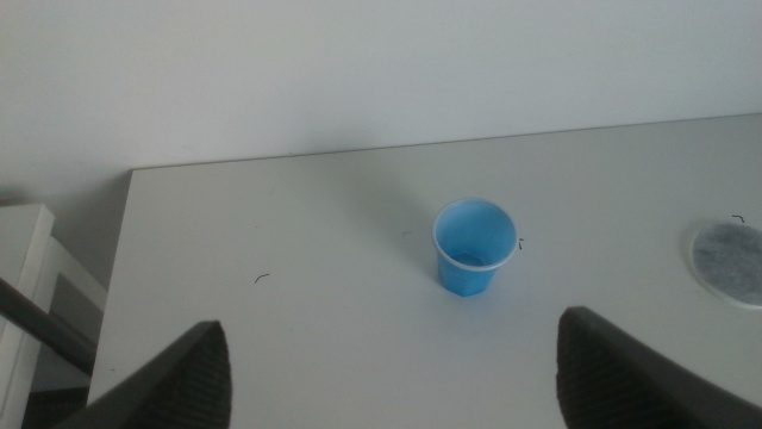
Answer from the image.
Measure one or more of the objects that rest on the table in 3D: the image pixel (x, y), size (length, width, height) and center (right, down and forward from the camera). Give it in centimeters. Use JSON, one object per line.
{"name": "blue plastic cup", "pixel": [473, 237], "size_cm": [6.9, 6.7, 7.9], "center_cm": [7.7, 3.8, 48.0]}

